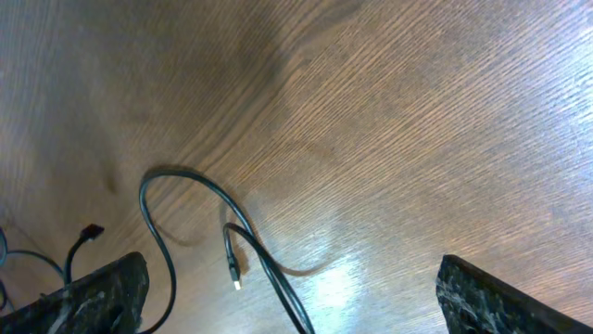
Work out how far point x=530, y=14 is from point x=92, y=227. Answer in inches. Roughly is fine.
19in.
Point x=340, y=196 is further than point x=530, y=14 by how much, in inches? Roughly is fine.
4in.
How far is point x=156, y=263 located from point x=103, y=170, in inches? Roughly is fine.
5in.
